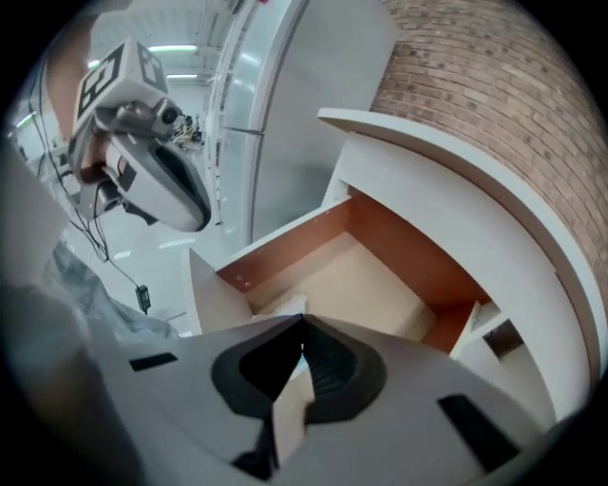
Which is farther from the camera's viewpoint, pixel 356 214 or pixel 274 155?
pixel 274 155

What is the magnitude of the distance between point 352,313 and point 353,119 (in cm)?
29.0

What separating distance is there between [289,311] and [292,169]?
0.517m

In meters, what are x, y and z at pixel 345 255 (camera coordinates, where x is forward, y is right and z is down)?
(0.306, 0.082, 0.027)

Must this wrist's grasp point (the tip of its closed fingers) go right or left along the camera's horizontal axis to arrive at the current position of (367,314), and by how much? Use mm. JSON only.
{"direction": "right", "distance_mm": 114}

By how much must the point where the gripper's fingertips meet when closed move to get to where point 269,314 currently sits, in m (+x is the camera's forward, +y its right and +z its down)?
(0.134, -0.063, 0.077)

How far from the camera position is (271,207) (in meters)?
0.595

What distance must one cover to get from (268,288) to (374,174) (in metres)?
0.273

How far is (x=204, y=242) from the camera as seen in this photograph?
104.1cm

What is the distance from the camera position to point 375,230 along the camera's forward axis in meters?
0.258

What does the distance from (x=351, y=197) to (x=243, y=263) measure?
229 mm

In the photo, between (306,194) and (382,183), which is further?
(306,194)

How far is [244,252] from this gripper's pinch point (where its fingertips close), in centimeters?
14.4

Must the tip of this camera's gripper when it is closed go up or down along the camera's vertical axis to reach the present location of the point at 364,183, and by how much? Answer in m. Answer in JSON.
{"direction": "up", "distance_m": 0.143}

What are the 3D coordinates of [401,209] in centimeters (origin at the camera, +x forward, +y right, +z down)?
(16.2, 12.0, -4.4)

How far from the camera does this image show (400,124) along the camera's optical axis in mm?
94

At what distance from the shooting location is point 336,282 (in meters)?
0.274

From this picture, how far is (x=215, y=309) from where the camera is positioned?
0.138 meters

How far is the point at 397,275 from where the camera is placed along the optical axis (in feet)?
0.859

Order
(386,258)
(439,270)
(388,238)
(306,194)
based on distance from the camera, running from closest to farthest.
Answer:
1. (439,270)
2. (388,238)
3. (386,258)
4. (306,194)

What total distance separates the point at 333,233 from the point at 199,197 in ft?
0.855

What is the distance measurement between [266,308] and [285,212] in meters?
0.496

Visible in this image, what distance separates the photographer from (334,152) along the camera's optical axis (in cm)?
60.3

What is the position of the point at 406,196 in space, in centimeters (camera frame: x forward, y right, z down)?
(15.3, 12.2, -5.8)

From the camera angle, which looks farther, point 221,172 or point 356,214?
point 221,172

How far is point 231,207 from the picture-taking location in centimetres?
62.7

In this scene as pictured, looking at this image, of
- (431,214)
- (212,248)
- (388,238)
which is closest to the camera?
(431,214)
